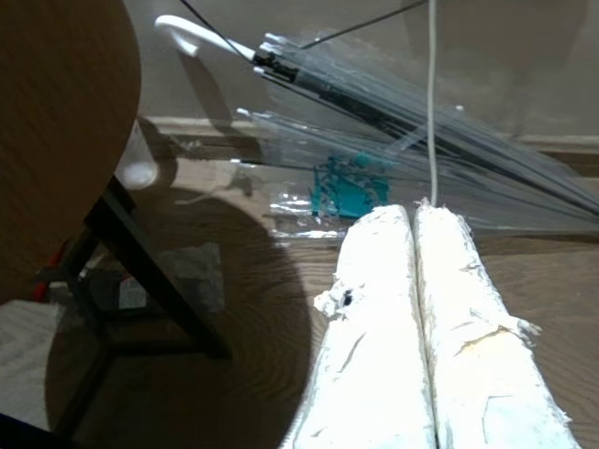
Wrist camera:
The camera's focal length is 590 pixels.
[INFO] far object the point at (136,186) vs the point at (205,431): point at (136,186)
[INFO] lens-to-point at (344,150) distance (centimeters): 77.6
[INFO] lens-to-point at (512,171) distance (centimeters): 74.3
[INFO] viewer distance to the point at (74,49) (centimeters): 33.0
[INFO] range to the point at (526,32) (centimeters): 62.7
[INFO] the point at (313,125) camera range (centimeters): 77.3
